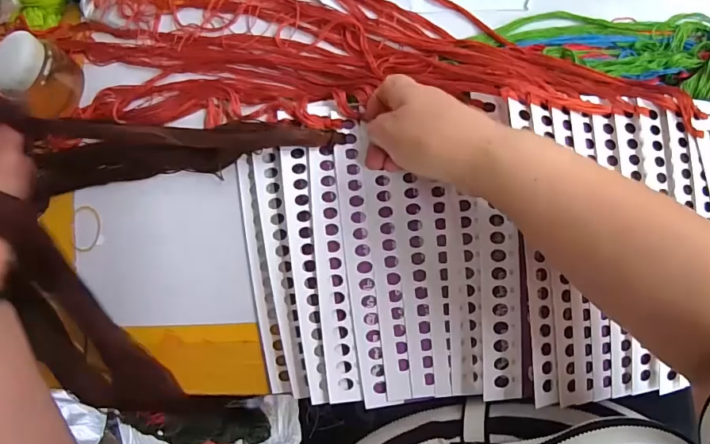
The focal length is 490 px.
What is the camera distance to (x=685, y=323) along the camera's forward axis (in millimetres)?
226

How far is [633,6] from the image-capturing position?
1.357 ft

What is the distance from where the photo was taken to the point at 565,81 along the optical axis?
0.382m

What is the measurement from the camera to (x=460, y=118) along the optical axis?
295 millimetres

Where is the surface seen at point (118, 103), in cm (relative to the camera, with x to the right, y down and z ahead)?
(-24.5, -12.2, 45.5)

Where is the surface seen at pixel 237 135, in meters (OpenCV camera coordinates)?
(-0.104, -0.075, 0.419)

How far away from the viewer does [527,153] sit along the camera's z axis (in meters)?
0.273

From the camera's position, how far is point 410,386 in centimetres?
36.5

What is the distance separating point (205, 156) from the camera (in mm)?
430

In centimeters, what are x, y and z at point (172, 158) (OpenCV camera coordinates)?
(-17.1, -6.0, 43.7)

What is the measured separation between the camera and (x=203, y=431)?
938 mm

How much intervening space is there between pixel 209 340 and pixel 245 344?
3.5 centimetres

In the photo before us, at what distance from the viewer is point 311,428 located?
50.3 cm
